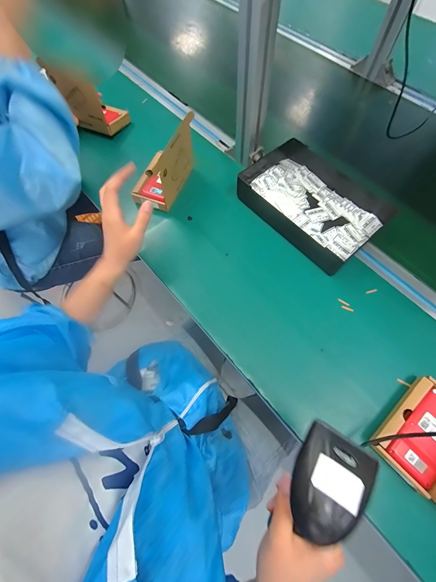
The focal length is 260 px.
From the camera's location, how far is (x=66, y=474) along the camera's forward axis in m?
0.200

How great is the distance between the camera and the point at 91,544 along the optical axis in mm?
183

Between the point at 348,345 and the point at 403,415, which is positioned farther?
the point at 348,345

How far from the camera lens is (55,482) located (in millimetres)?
191

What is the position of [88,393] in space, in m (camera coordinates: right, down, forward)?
(-0.132, 0.105, 0.268)

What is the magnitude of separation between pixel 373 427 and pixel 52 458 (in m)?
0.406

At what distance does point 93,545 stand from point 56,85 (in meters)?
0.772

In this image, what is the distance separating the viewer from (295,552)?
235 mm

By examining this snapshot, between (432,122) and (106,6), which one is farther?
(106,6)

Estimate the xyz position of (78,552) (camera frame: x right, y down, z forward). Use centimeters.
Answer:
(-9.3, 17.4, 17.5)

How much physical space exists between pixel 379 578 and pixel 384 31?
1707mm

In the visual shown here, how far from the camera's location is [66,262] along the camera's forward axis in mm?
739

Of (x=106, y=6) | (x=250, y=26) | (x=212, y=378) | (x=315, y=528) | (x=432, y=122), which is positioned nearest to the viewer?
(x=315, y=528)

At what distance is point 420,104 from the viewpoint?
573 mm

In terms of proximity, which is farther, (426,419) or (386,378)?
(386,378)

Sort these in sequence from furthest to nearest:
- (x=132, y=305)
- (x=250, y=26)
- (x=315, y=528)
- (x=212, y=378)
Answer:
(x=132, y=305) > (x=212, y=378) > (x=250, y=26) > (x=315, y=528)

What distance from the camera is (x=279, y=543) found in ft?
0.785

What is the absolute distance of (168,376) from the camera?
0.520 m

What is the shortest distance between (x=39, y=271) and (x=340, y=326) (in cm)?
73.0

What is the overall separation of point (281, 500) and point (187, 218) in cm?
46.6

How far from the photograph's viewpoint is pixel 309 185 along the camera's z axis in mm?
533

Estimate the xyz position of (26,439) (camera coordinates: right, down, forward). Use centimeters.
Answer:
(-13.9, 10.7, 18.9)

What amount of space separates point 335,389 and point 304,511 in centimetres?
21.7
